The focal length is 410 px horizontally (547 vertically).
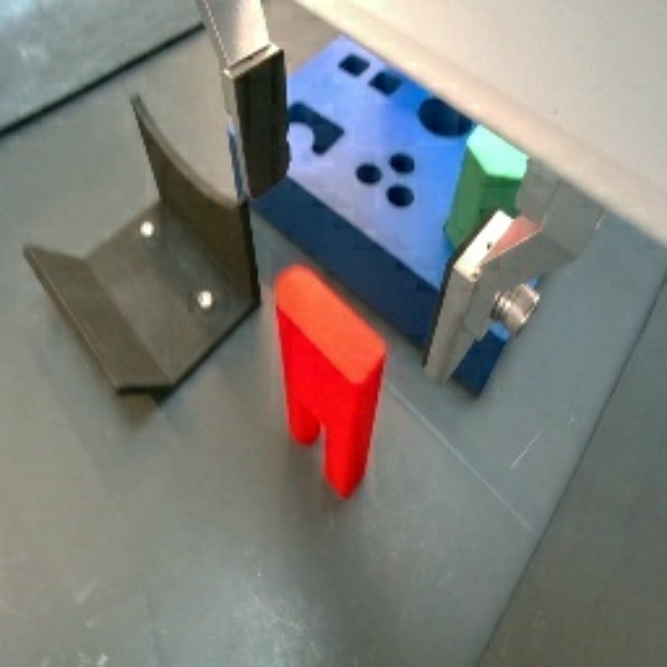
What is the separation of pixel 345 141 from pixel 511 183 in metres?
0.131

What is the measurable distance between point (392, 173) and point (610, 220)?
0.202 m

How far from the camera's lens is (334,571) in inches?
8.62

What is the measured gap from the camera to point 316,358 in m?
0.168

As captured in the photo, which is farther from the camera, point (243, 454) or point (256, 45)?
point (243, 454)

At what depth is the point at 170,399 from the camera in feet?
0.863

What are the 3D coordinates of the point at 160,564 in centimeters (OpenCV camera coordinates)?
(-9.0, 9.4, 22.0)

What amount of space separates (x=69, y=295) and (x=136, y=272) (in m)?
0.051

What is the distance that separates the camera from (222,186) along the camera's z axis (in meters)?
0.353

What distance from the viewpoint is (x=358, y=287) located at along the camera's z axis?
29.4 centimetres

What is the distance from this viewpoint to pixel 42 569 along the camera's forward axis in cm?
21.8

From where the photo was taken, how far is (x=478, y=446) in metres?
0.251

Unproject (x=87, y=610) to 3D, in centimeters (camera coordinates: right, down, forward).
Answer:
(-12.4, 10.8, 20.9)

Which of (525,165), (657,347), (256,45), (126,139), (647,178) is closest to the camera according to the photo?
(647,178)

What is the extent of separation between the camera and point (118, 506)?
0.233m

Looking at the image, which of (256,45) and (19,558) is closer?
(256,45)

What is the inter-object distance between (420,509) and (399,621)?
0.153 ft

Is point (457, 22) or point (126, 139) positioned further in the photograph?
point (126, 139)

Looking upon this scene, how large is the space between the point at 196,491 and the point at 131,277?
136mm

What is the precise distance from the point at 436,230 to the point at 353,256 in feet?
0.186

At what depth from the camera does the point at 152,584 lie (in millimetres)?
215

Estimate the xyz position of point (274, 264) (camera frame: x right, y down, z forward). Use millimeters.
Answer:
(-39, -40, 314)

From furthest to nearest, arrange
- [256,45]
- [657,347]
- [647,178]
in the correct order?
1. [657,347]
2. [256,45]
3. [647,178]
